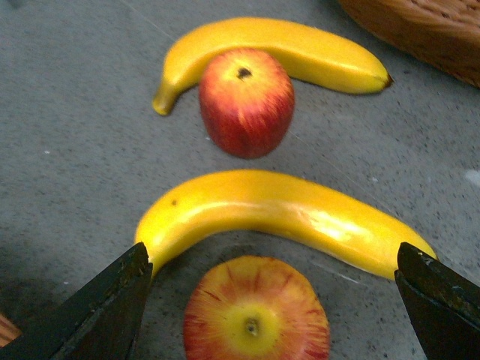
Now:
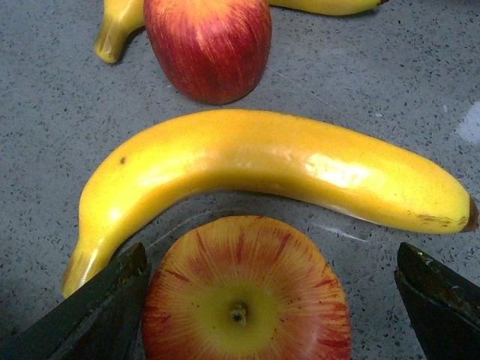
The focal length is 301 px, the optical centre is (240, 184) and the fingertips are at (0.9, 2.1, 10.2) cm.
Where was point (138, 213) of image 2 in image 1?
[180, 243]
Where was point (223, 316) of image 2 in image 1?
[241, 327]
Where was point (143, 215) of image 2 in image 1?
[183, 244]
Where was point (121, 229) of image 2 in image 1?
[166, 254]
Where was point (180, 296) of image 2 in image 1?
[213, 310]
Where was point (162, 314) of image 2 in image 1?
[199, 321]
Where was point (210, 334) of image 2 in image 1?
[231, 338]
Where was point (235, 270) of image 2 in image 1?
[252, 296]
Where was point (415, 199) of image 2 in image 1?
[393, 255]
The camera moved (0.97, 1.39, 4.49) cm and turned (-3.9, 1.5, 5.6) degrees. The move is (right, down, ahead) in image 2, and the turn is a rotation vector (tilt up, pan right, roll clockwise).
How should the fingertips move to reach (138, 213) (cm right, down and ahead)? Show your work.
Same point in image 1: (180, 243)
Lens distortion: small
With the camera's turn undone = (180, 243) rotated by (3.9, -1.5, -5.6) degrees = (178, 228)
Disparity in x = 178 - 138 = 40 px
Pixels from centre = 178 - 240 = -62 px
Depth = (focal length * move right - pixels from centre * move ahead) / disparity = (301 * 0.97 - (-62) * 4.49) / 40 = (291.97 - (-278.38)) / 40 = 570.35 / 40 = 14.3 cm
Right of the camera = (x - centre x) * depth / focal length = (138 - 240) * 14.3 / 301 = -4.8 cm
Down from the camera = (y - centre y) * depth / focal length = (213 - 184) * 14.3 / 301 = 1.4 cm
Offset = (right, down, depth) - fingertips = (-4.8, 1.4, 14.3) - (0.9, 2.1, 10.2) = (-5.7, -0.7, 4.1) cm
Between the fingers? no
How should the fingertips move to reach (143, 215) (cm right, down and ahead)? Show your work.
Same point in image 1: (183, 244)
Lens distortion: small
With the camera's turn undone = (183, 244) rotated by (3.9, -1.5, -5.6) degrees = (181, 229)
Disparity in x = 181 - 143 = 38 px
Pixels from centre = 181 - 240 = -59 px
Depth = (focal length * move right - pixels from centre * move ahead) / disparity = (301 * 0.97 - (-59) * 4.49) / 38 = (291.97 - (-264.91)) / 38 = 556.88 / 38 = 14.7 cm
Right of the camera = (x - centre x) * depth / focal length = (143 - 240) * 14.7 / 301 = -4.7 cm
Down from the camera = (y - centre y) * depth / focal length = (215 - 184) * 14.7 / 301 = 1.5 cm
Offset = (right, down, depth) - fingertips = (-4.7, 1.5, 14.7) - (0.9, 2.1, 10.2) = (-5.6, -0.6, 4.5) cm
Between the fingers? no
